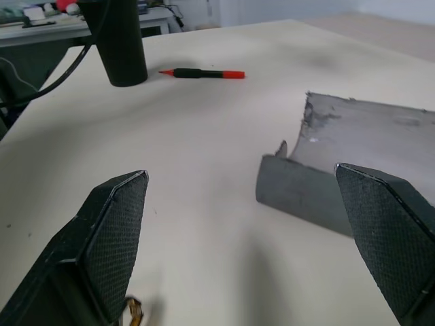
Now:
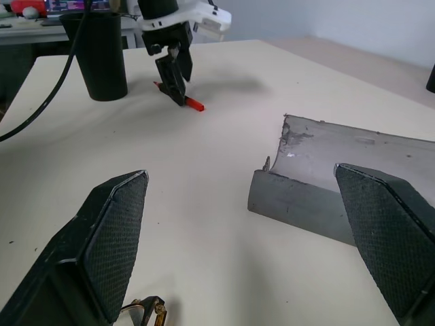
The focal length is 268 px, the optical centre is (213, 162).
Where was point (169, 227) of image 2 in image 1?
[168, 217]
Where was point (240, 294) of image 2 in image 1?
[235, 296]
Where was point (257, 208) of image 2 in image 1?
[266, 199]
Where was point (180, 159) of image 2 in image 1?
[190, 144]
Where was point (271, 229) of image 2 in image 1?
[281, 223]
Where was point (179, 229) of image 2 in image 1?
[177, 218]
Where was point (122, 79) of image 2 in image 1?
[142, 64]
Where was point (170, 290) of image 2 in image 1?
[157, 285]
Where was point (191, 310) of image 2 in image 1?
[176, 309]
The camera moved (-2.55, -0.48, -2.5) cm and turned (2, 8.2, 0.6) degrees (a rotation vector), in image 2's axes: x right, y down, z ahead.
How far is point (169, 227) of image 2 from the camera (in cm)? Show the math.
In image 1: (168, 217)
Lens distortion: small
Corrected for the turn = (168, 217) rotated by (-2, -8.2, -0.6) degrees = (127, 230)
Parallax in x = 127 - 169 = -42 px
Pixels from centre = 127 - 213 = -86 px
Depth = (focal length · move right - pixels from centre · move ahead) / parallax = (268 · (-2.55) - (-86) · (-2.5)) / (-42) = (-683.4 - 215) / (-42) = -898.4 / (-42) = 21.4 cm
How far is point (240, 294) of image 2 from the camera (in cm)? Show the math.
In image 1: (235, 296)
Lens distortion: small
Corrected for the turn = (235, 296) rotated by (-2, -8.2, -0.6) degrees = (198, 308)
Parallax in x = 198 - 240 = -42 px
Pixels from centre = 198 - 213 = -15 px
Depth = (focal length · move right - pixels from centre · move ahead) / parallax = (268 · (-2.55) - (-15) · (-2.5)) / (-42) = (-683.4 - 37.5) / (-42) = -720.9 / (-42) = 17.2 cm
